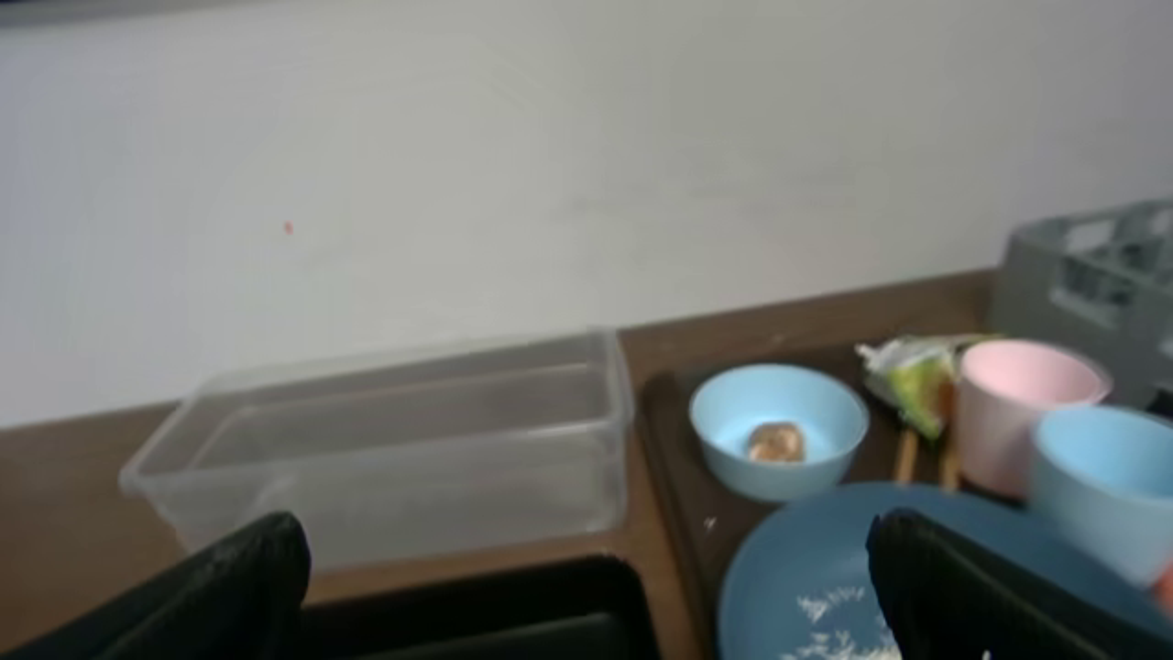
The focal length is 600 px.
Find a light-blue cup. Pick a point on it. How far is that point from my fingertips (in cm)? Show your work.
Where the fingertips would meet: pixel (584, 542), depth ≈ 9.5 cm
Light-blue cup: pixel (1106, 448), depth ≈ 33.1 cm
Ahead = object depth − fingertip depth = 33.1 − 9.5 = 23.6 cm
Right of the fingertips ≈ 29.0 cm
Down from the fingertips ≈ 3.2 cm
Straight-line distance = √(ahead² + right² + down²) = √(23.6² + 29.0² + 3.2²) = 37.5 cm
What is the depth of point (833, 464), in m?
0.375
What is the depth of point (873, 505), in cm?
34.7
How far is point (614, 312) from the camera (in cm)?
65.3
